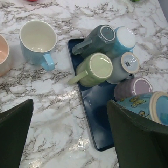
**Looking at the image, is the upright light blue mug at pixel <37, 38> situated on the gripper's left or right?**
From what I can see, left.

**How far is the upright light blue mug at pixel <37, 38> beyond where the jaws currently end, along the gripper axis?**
The upright light blue mug at pixel <37, 38> is 24.7 cm ahead.

